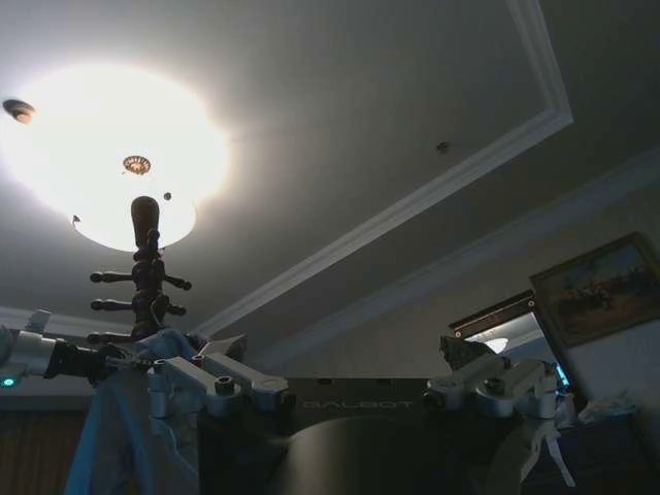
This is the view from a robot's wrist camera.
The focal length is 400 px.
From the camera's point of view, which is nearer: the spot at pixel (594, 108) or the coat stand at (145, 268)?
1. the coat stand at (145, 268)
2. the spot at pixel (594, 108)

1

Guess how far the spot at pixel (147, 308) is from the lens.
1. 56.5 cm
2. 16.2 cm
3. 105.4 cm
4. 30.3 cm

3

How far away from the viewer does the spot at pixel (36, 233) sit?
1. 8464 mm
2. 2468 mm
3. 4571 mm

2

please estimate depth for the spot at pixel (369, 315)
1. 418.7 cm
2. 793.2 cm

1

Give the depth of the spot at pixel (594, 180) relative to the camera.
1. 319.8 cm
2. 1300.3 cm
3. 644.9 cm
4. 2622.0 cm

1

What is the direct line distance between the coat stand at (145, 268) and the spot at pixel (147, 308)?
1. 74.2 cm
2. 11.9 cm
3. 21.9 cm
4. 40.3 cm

2

